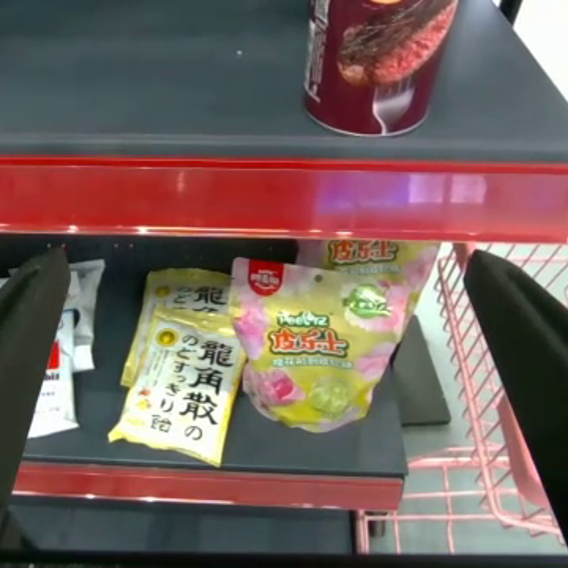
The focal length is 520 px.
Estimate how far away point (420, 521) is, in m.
0.988
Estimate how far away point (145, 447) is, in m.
0.584
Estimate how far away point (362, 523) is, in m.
0.892
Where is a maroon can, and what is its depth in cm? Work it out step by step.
Location: (376, 41)
Opposite edges: (306, 67), (437, 67)
Size in pixels = 437 - 306 = 131 px
Physical size: about 6.0 cm
Distance = focal length * physical size / size in pixels = 520 * 6.0 / 131 = 23.8 cm
